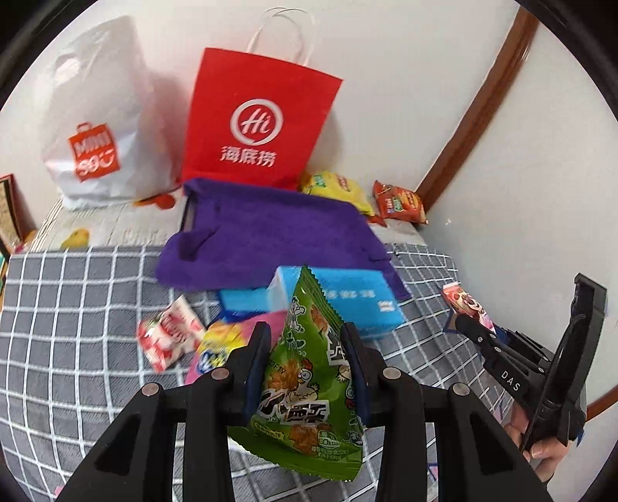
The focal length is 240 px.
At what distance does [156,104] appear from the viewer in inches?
10.21

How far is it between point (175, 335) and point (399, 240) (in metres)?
0.50

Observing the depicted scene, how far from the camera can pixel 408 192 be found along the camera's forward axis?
642mm

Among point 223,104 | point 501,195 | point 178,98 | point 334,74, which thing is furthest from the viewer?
point 501,195

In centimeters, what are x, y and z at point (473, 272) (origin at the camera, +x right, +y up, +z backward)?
(48.8, -1.3, -55.8)

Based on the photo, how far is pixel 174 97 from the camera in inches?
12.24

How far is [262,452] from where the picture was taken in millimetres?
79

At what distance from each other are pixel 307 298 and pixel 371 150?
571 mm

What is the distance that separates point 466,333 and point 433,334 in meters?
0.19

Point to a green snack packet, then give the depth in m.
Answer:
(309,382), 0.088 m

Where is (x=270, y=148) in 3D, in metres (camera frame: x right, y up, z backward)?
(-0.057, 0.207, -0.372)

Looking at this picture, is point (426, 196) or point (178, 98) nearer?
point (178, 98)

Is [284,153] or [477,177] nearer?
[284,153]

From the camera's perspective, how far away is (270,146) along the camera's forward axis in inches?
14.54

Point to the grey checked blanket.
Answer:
(77, 309)

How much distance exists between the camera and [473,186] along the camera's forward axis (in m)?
0.54

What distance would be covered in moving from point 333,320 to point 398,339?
0.27 meters

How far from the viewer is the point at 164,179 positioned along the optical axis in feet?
1.14

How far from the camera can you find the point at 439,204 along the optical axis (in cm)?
66.0
